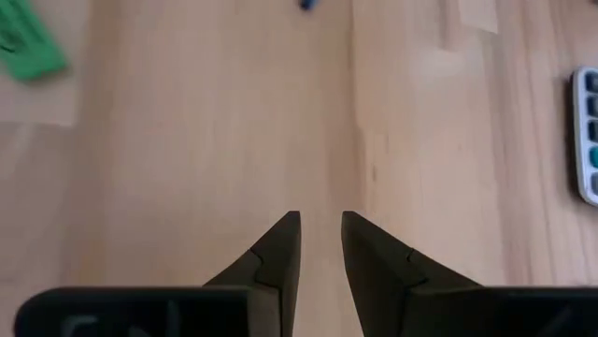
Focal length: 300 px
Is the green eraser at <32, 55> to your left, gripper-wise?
Yes
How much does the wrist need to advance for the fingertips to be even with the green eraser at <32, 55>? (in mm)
37 millimetres
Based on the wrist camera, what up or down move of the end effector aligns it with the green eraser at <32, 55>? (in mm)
57 millimetres up
